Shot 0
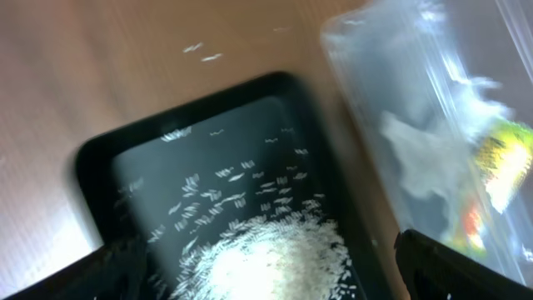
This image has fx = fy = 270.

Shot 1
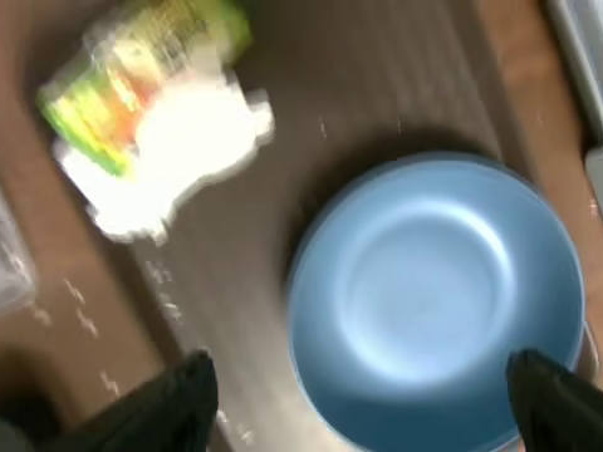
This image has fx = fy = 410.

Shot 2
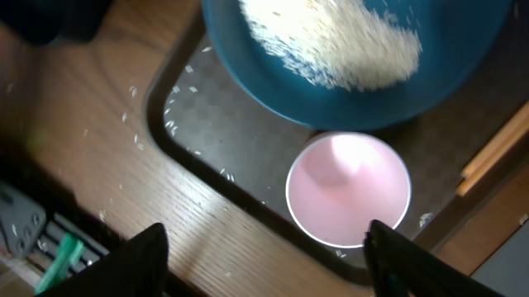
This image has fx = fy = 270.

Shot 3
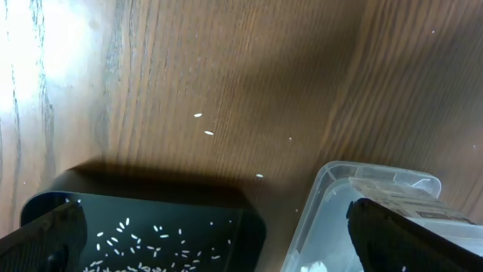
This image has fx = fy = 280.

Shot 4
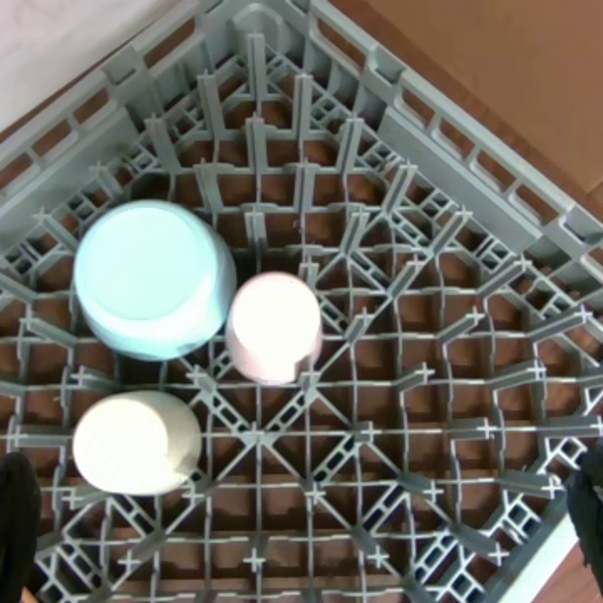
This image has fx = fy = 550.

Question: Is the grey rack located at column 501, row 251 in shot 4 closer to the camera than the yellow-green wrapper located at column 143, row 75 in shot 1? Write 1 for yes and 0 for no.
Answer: 0

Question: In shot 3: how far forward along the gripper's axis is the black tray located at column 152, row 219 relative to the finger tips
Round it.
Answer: 12cm.

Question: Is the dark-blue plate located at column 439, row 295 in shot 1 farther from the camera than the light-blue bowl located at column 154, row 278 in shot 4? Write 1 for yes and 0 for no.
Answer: 0

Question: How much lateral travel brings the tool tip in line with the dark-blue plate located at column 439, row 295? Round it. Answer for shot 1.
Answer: Right 6cm.

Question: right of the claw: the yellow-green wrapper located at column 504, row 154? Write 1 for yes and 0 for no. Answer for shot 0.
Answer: 1

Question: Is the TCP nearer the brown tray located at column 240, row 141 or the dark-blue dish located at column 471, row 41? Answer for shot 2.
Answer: The brown tray.

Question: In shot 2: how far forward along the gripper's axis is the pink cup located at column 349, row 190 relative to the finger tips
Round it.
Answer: 14cm.

